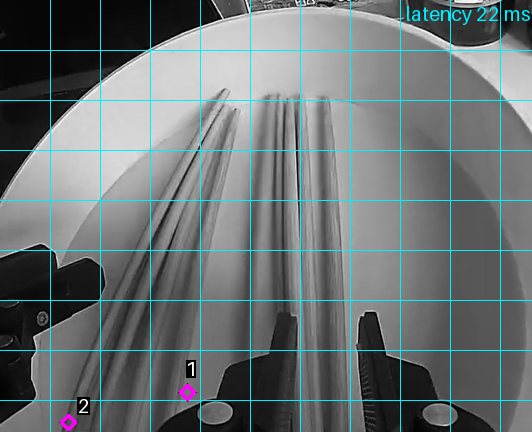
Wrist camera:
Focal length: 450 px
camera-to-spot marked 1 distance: 0.191 m
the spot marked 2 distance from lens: 0.201 m
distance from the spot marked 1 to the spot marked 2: 0.076 m
